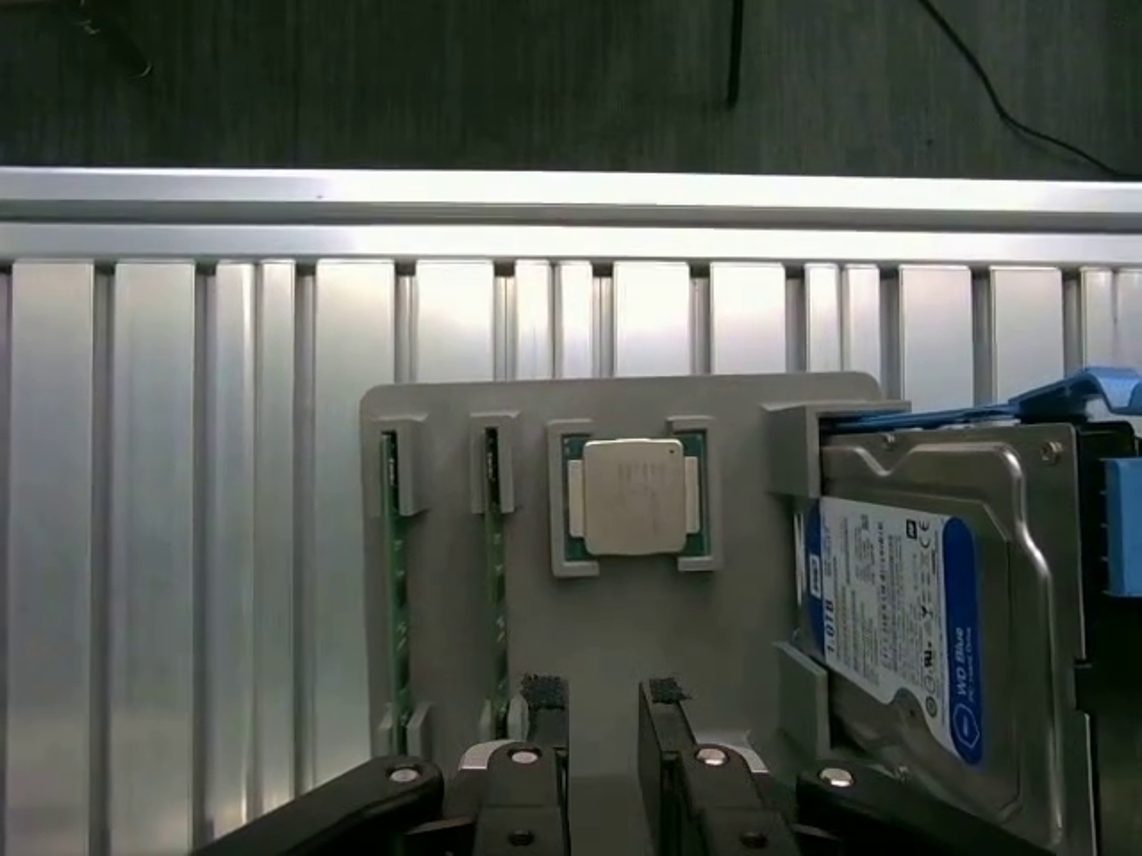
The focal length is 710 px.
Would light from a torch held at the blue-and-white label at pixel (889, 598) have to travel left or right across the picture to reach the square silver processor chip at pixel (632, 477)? left
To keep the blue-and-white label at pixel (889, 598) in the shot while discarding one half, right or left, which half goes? left
